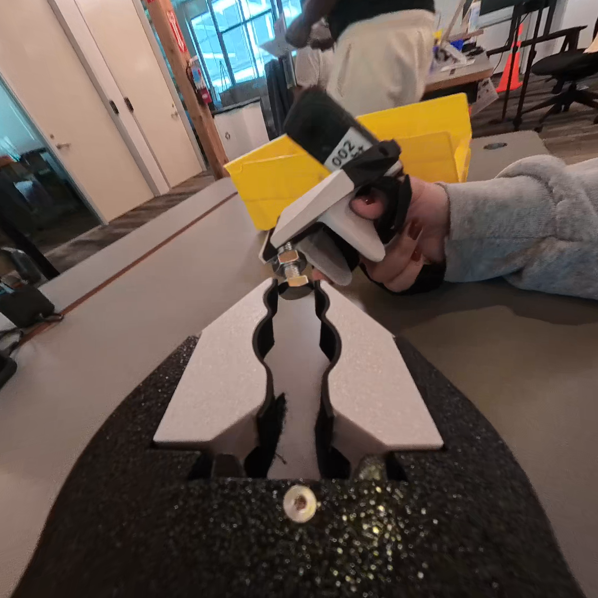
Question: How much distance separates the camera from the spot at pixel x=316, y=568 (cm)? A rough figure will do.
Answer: 4 centimeters

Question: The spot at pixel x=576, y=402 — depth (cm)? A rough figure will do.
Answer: 15 centimeters

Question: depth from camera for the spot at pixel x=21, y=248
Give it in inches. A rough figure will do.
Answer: 60 inches

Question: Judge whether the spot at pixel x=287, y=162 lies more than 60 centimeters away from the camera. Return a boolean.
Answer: false

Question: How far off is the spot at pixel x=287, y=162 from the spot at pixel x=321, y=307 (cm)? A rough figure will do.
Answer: 28 centimeters

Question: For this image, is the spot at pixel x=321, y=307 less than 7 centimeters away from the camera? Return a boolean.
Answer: false

